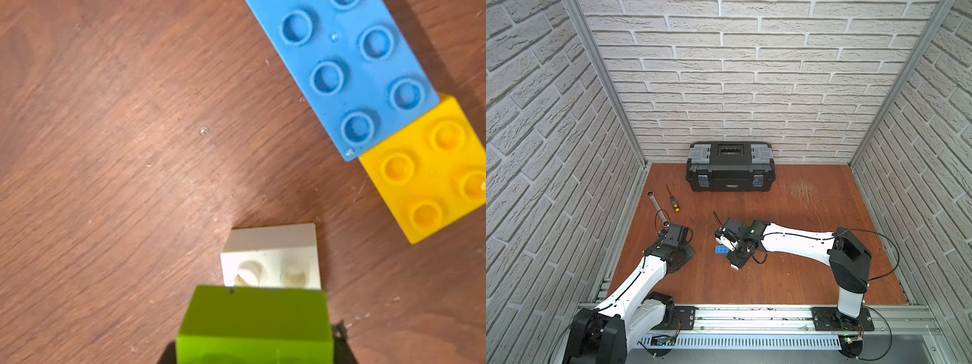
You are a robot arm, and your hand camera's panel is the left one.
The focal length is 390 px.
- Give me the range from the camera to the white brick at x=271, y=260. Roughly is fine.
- 5 in
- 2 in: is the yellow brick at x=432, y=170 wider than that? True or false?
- false
